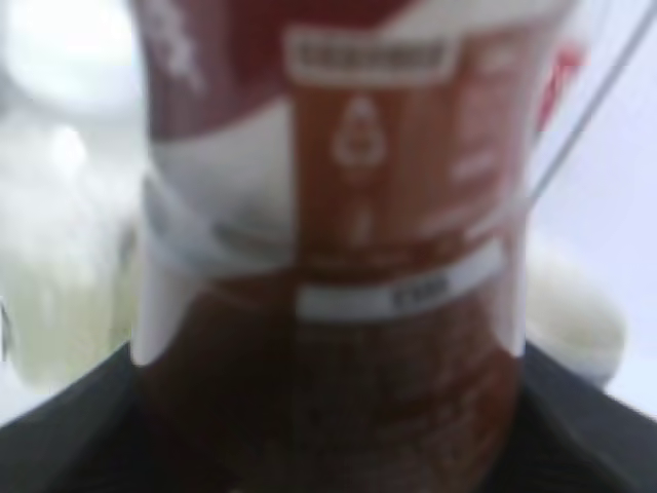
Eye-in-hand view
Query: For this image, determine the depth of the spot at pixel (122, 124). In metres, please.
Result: 0.153 m.
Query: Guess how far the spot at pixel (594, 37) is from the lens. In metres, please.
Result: About 0.305 m.
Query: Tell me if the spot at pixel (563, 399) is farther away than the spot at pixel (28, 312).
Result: No
